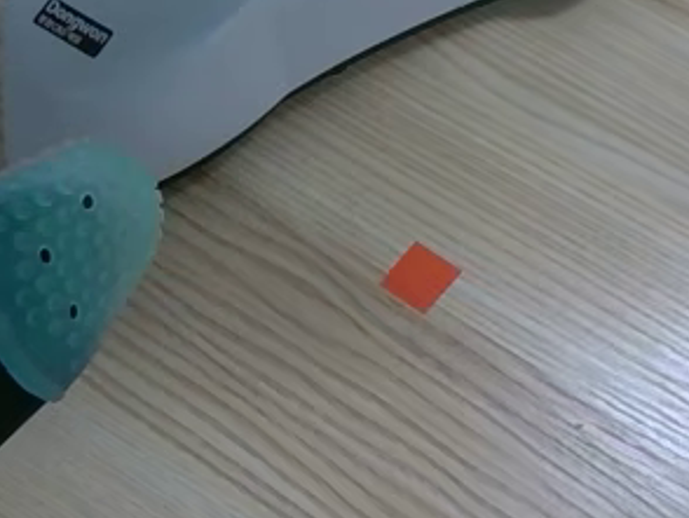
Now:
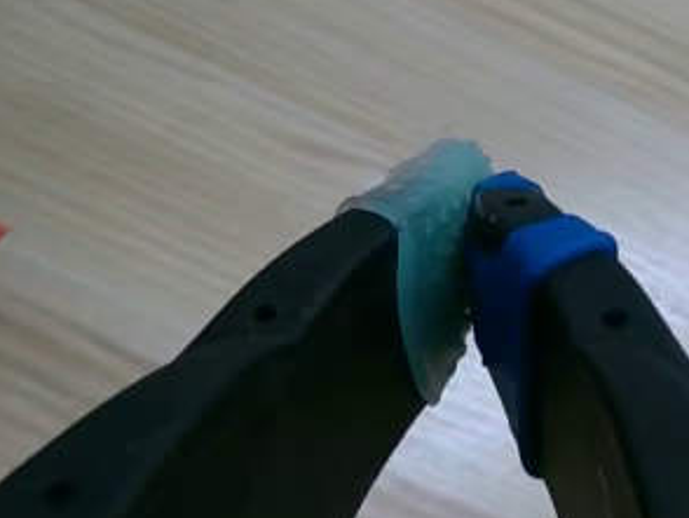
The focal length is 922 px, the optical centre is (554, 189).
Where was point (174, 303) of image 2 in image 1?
[590, 344]
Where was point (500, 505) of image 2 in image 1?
out of view
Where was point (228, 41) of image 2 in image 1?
[629, 117]
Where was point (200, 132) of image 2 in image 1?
[608, 197]
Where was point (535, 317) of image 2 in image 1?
on the gripper
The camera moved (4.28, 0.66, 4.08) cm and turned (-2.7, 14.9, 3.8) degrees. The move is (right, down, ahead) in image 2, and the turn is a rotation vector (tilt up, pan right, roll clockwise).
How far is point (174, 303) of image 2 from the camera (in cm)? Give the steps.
Same point in image 1: (590, 344)
Lens distortion: small
Corrected for the turn = (590, 344) rotated by (2.7, -14.9, -3.8) degrees = (357, 308)
Parallax in x = 357 − 174 = 183 px
Pixels from centre = 357 − 554 = -197 px
Depth = (focal length × move right − pixels from centre × move ahead) / parallax = (922 × 4.28 − (-197) × 4.08) / 183 = (3946.16 − (-803.76)) / 183 = 4749.92 / 183 = 26.0 cm
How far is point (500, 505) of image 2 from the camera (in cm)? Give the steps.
Same point in image 1: out of view, so can't triangulate
Estimated depth ≈ 25.5 cm
